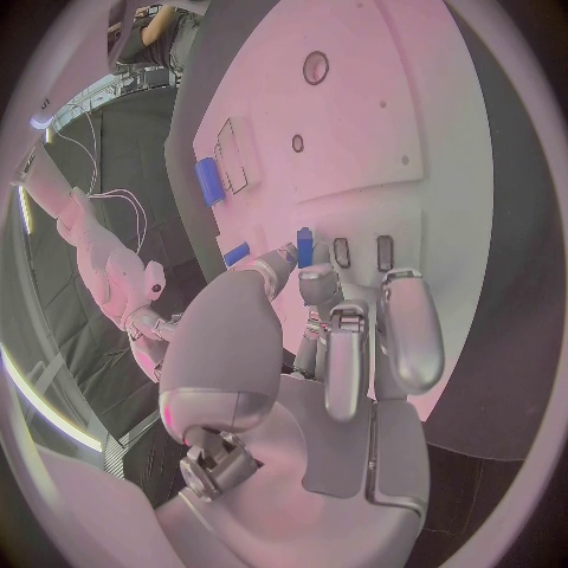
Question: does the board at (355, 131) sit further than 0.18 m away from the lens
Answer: nope

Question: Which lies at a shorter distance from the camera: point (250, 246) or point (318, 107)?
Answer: point (318, 107)

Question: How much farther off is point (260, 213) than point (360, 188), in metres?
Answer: 0.093

